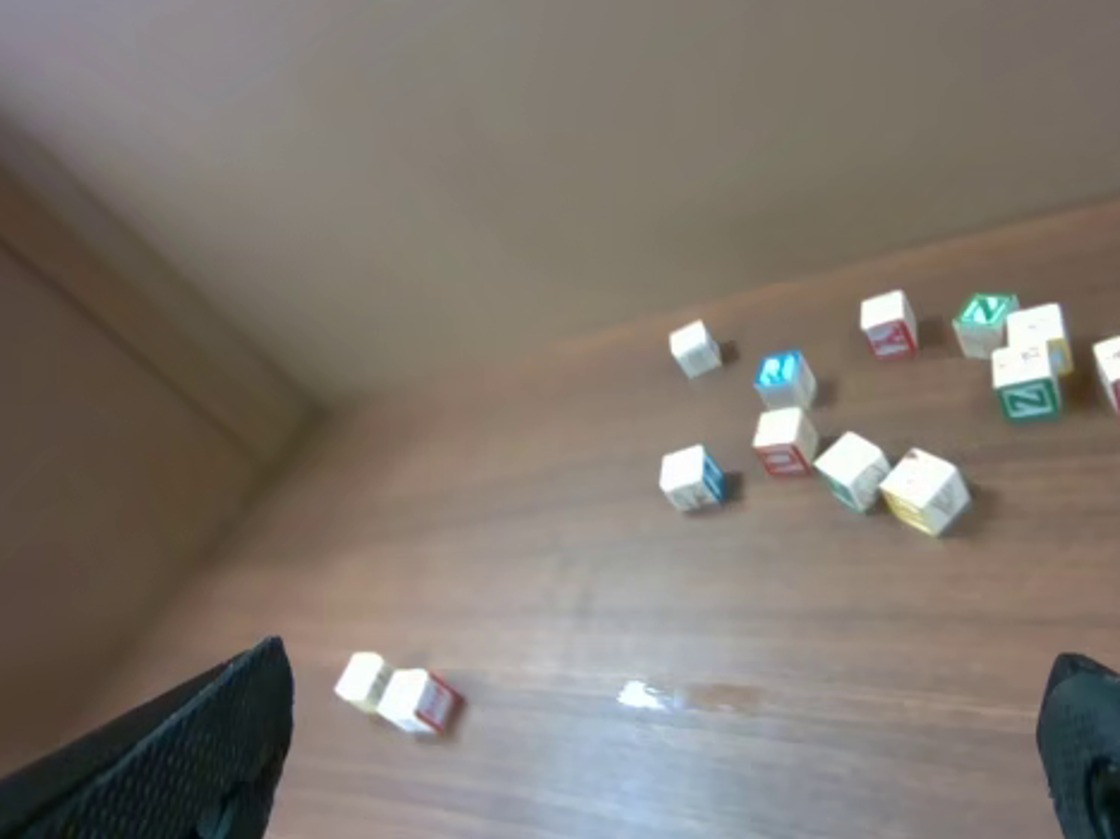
Question: 9 cm of clearance, enough for the pale wooden cube located at (x=926, y=495)? (Y/N)
Answer: Y

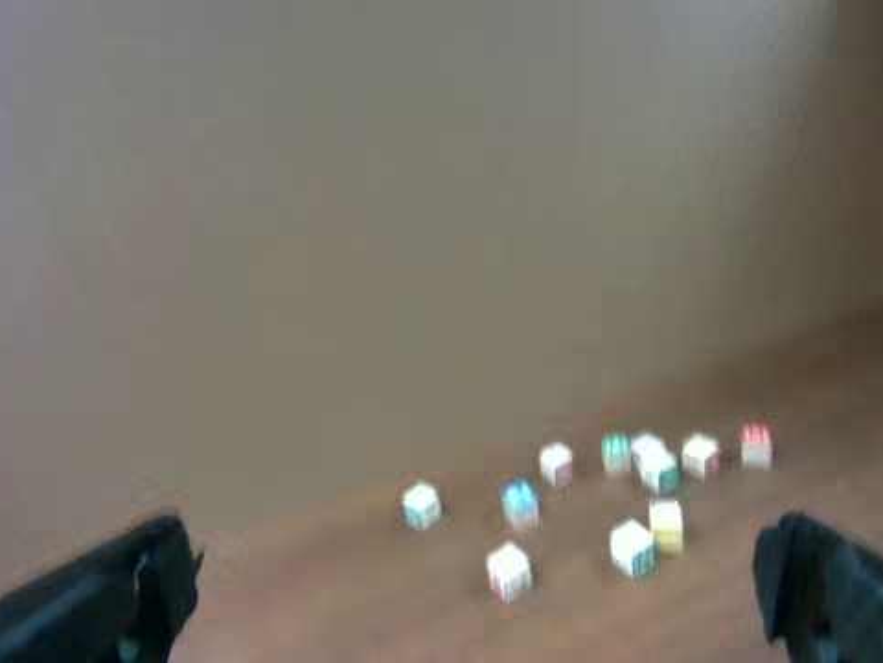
Question: 8.7 cm of clearance, enough for the bee cube located at (x=633, y=544)? (Y/N)
Answer: Y

